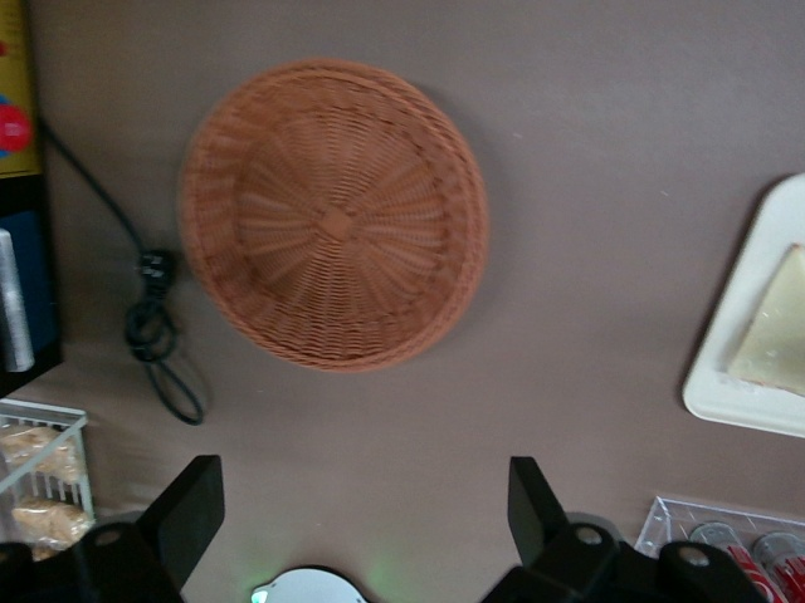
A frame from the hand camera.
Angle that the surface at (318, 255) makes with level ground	1°
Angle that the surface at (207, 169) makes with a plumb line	35°
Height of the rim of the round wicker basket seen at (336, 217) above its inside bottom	4.4 cm
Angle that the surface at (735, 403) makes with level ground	2°
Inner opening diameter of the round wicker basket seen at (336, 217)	27.4 cm
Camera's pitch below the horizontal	68°
